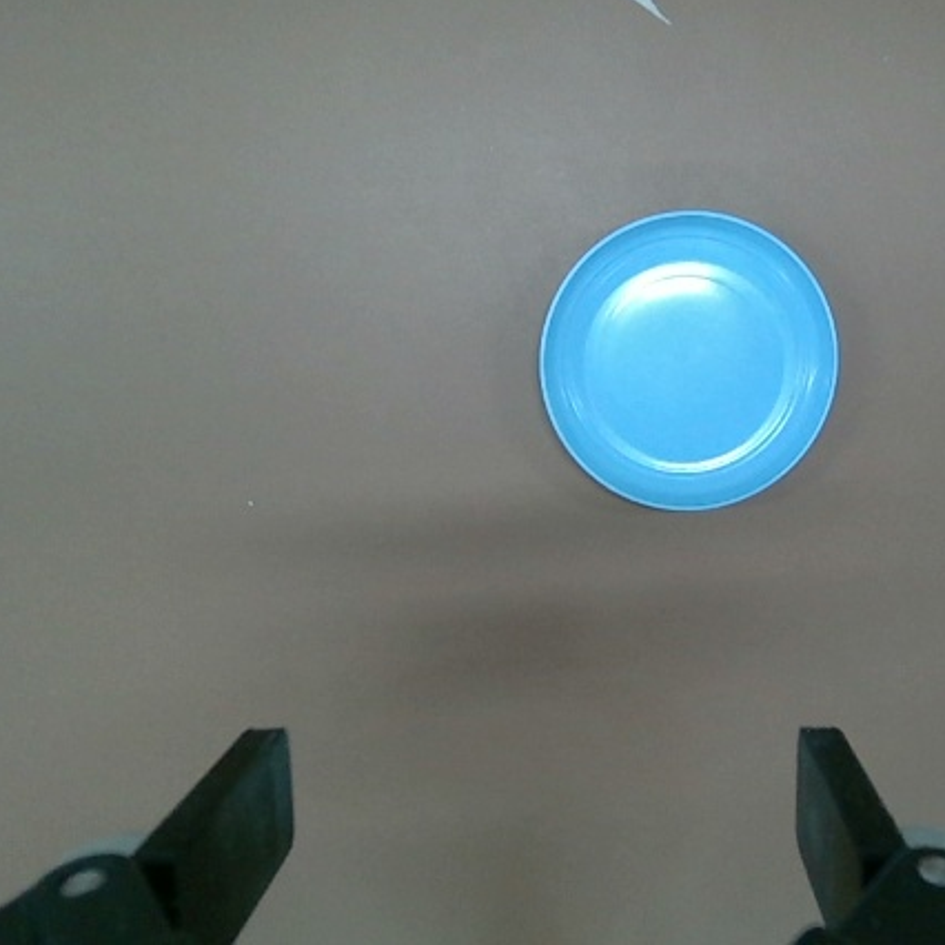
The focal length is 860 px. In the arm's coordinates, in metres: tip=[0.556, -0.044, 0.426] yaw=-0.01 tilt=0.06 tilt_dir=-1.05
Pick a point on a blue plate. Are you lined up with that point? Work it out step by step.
Blue plate: at (691, 333)
Spot straight below the gripper: (566, 428)
Error right in the image ~ 0.085 m
Error up in the image ~ 0.060 m
Image right, in the arm's axes = (cos(yaw), sin(yaw)) = (cos(-0.01), sin(-0.01)) = (1.000, -0.010)
Image up, in the arm's axes = (-sin(yaw), cos(yaw)) = (0.010, 1.000)
Move = error right * image right + error up * image up = 0.085 * (1.000, -0.010) + 0.060 * (0.010, 1.000) = (0.086, 0.059) m
Target = tip + move = (0.556, -0.044) + (0.086, 0.059) = (0.642, 0.015) m
Distance to move = sqrt(0.086**2 + 0.059**2) = 0.104 m
Lined up (within 0.02 m)? 0.104 >= 0.02, so no
